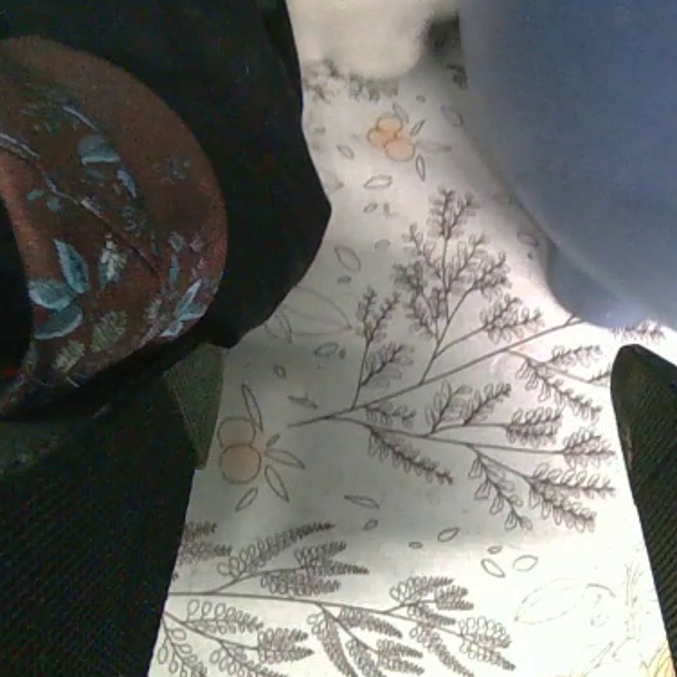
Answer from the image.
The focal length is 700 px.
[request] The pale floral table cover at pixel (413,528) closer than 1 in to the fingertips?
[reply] No
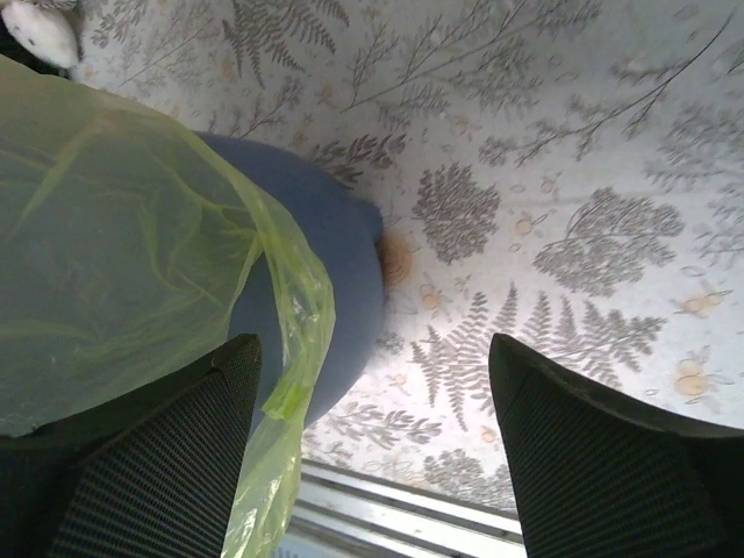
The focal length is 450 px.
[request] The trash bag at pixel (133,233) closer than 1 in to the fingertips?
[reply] No
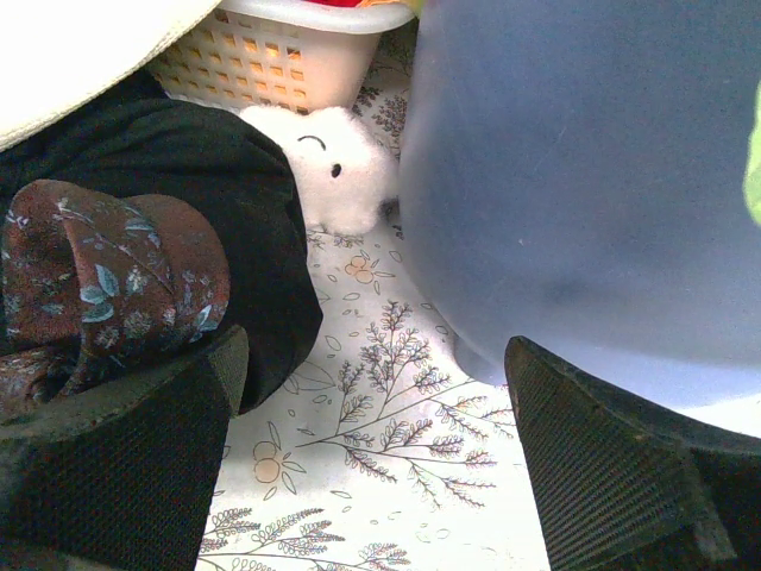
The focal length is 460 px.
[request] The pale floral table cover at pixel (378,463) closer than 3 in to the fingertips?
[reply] No
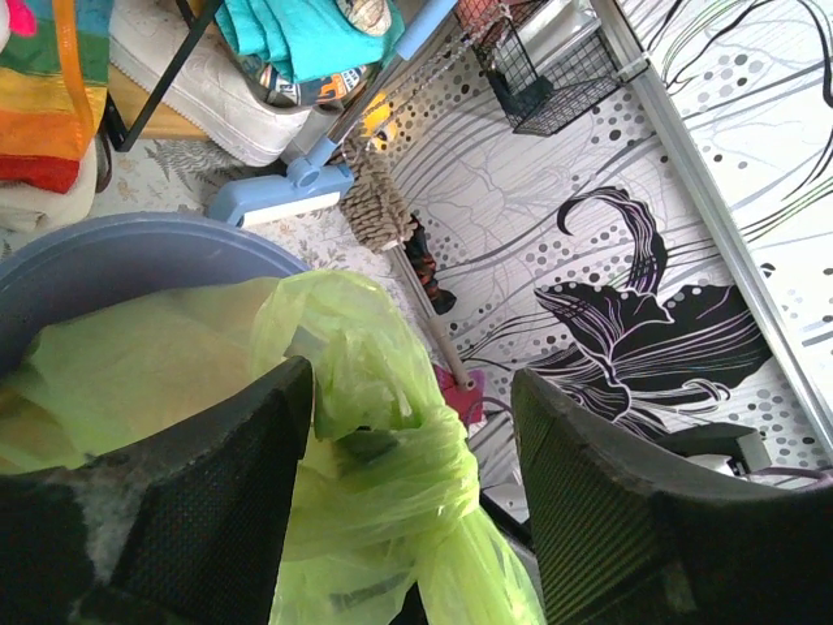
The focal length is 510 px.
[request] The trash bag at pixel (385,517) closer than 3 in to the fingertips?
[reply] Yes
